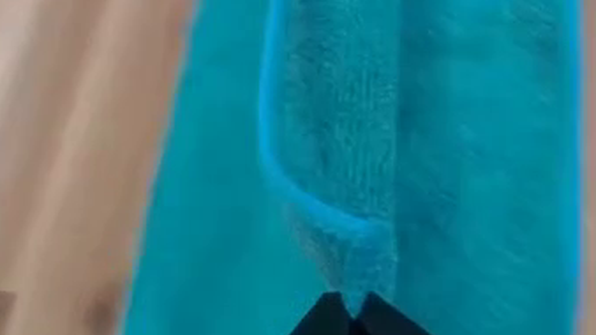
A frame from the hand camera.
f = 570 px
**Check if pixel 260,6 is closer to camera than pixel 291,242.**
No

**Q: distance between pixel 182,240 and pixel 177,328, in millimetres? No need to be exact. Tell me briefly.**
Roughly 31 mm.

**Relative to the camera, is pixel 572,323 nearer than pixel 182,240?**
Yes

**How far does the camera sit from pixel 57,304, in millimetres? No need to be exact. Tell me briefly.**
Somewhere near 201 mm.

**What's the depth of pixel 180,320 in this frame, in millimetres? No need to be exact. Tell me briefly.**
Approximately 185 mm.

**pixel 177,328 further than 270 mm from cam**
No

